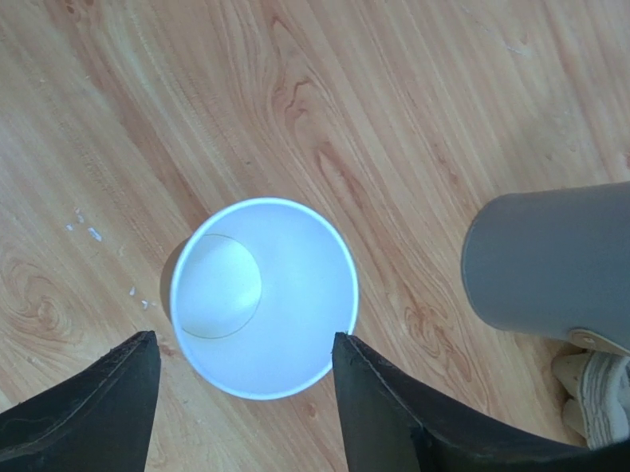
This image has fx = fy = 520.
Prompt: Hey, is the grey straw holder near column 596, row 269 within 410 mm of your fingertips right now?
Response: yes

